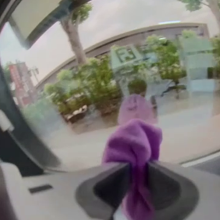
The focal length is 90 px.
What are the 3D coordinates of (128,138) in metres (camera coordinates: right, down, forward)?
(0.020, 0.033, 0.099)

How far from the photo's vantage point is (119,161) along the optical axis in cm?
9.5

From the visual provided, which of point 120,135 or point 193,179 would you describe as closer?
point 193,179

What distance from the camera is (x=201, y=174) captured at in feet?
0.120

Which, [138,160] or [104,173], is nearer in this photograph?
[104,173]

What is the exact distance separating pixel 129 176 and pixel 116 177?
27 mm

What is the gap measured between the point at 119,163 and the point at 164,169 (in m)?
0.048

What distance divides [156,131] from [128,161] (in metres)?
0.052

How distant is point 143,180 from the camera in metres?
0.084

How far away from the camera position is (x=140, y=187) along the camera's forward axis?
0.083 metres

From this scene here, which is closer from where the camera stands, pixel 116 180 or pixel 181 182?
pixel 181 182

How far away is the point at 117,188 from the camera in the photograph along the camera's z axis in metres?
0.072

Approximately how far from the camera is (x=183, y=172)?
0.155 feet

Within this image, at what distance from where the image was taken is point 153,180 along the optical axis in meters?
0.070

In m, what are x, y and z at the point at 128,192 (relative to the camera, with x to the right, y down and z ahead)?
(0.015, 0.101, 0.086)

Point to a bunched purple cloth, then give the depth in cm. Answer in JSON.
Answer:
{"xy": [134, 142], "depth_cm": 9.6}

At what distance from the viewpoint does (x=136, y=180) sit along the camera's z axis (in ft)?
0.286

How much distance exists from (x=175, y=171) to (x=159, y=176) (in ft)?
0.052
